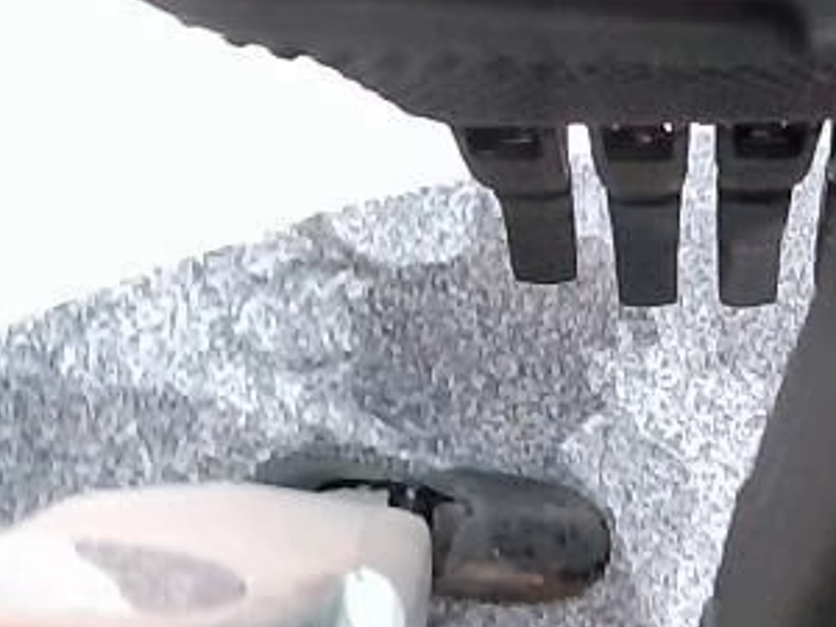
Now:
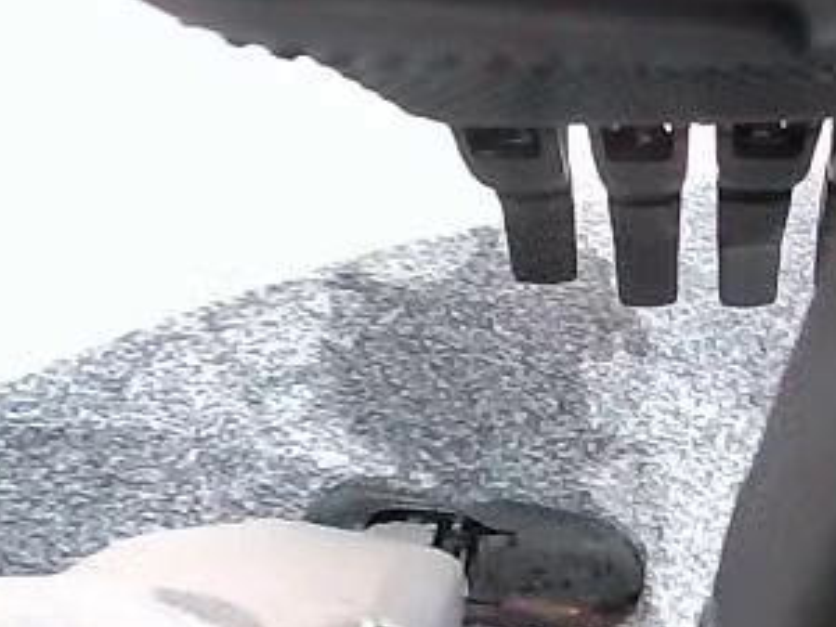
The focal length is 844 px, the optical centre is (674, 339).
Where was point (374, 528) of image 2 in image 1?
[329, 495]
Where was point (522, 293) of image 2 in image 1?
[477, 252]
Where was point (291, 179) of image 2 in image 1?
[227, 136]
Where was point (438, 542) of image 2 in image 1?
[393, 510]
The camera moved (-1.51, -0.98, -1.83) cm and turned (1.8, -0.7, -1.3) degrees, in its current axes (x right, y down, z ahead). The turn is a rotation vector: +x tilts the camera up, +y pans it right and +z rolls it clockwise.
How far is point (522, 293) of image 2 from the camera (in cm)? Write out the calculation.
Same point in image 1: (477, 252)
Lens distortion: small
Without the rotation = (477, 252) rotated by (-1.8, 0.7, 1.3) degrees = (490, 275)
Parallax in x = 490 − 522 = -32 px
Pixels from centre = 490 − 674 = -184 px
Depth = (focal length × move right − pixels from centre × move ahead) ÷ parallax = (844 × (-1.51) − (-184) × (-1.83)) ÷ (-32) = (-1274.44 − 336.72) ÷ (-32) = -1611.16 ÷ (-32) = 50.3 cm
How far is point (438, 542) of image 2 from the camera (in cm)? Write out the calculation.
Same point in image 1: (393, 510)
Lens distortion: small
Without the rotation = (393, 510) rotated by (-1.8, 0.7, 1.3) degrees = (398, 531)
Parallax in x = 398 − 438 = -40 px
Pixels from centre = 398 − 674 = -276 px
Depth = (focal length × move right − pixels from centre × move ahead) ÷ parallax = (844 × (-1.51) − (-276) × (-1.83)) ÷ (-40) = (-1274.44 − 505.08) ÷ (-40) = -1779.52 ÷ (-40) = 44.5 cm
